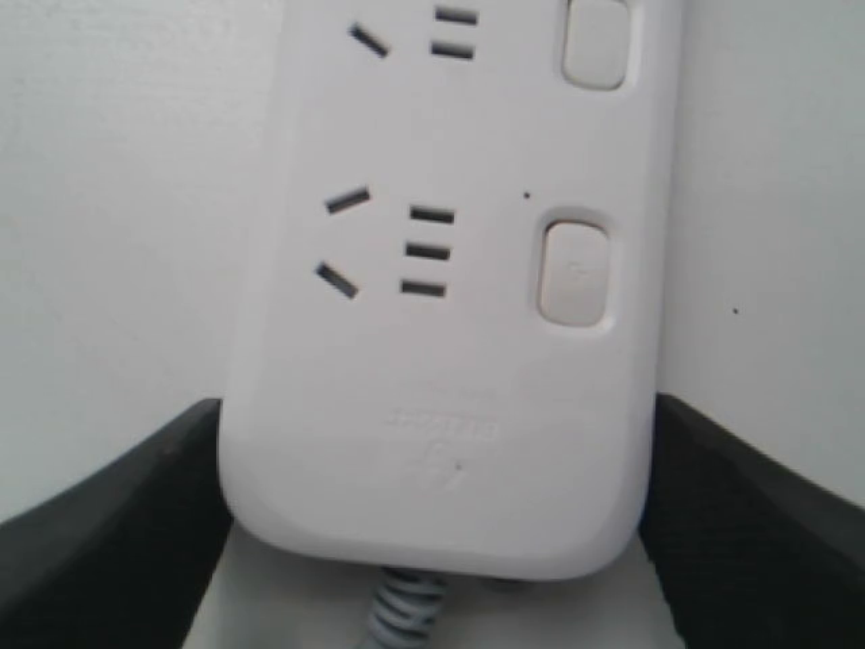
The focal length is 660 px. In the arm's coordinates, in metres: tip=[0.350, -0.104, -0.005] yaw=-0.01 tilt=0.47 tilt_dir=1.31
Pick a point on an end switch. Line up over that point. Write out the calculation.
End switch: pixel (575, 271)
Where the gripper would land: (439, 471)
Error right in the picture ≈ 0.020 m
Error up in the picture ≈ 0.034 m
Picture right, in the arm's axes = (cos(yaw), sin(yaw)) = (cos(-0.01), sin(-0.01)) = (1.000, -0.010)
Picture up, in the arm's axes = (-sin(yaw), cos(yaw)) = (0.010, 1.000)
Move = error right · picture right + error up · picture up = 0.020 · (1.000, -0.010) + 0.034 · (0.010, 1.000) = (0.020, 0.034) m
New position = tip + move = (0.350, -0.104) + (0.020, 0.034) = (0.370, -0.070) m
Length of the move = √(0.020² + 0.034²) = 0.039 m
Lined up already (within 0.02 m)? 0.039 ≥ 0.02, so no
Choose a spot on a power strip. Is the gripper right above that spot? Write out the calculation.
Power strip: pixel (446, 338)
Where the gripper would land: (439, 471)
Error right in the picture ≈ -0.001 m
Error up in the picture ≈ 0.023 m
Picture right, in the arm's axes = (cos(yaw), sin(yaw)) = (cos(-0.01), sin(-0.01)) = (1.000, -0.010)
Picture up, in the arm's axes = (-sin(yaw), cos(yaw)) = (0.010, 1.000)
Move = error right · picture right + error up · picture up = -0.001 · (1.000, -0.010) + 0.023 · (0.010, 1.000) = (-0.001, 0.023) m
New position = tip + move = (0.350, -0.104) + (-0.001, 0.023) = (0.349, -0.081) m
Length of the move = √((-0.001)² + 0.023²) = 0.023 m
Lined up (within 0.02 m)? 0.023 ≥ 0.02, so no
